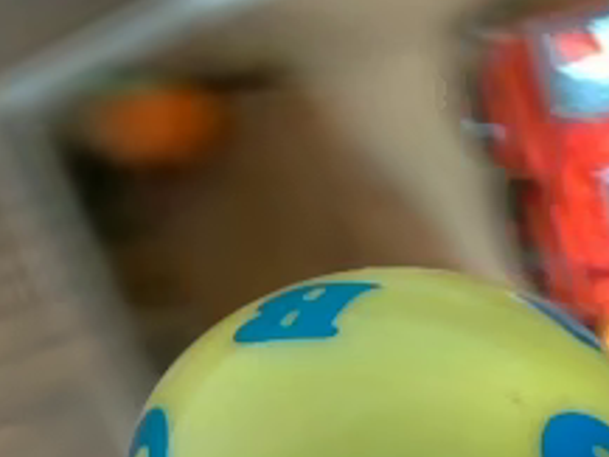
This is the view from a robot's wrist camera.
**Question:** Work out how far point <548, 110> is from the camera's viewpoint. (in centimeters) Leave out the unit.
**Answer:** 23.4

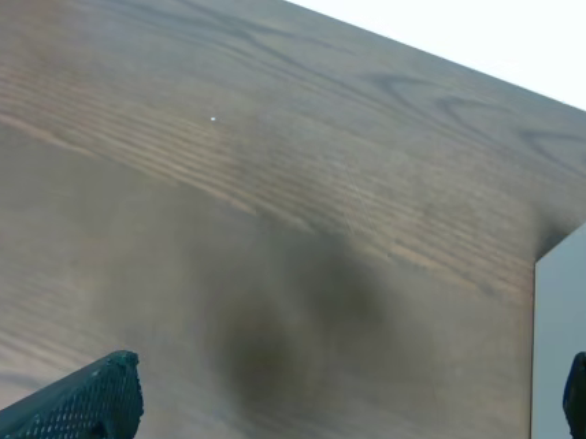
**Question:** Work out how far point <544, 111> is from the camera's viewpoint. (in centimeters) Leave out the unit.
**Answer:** 56.5

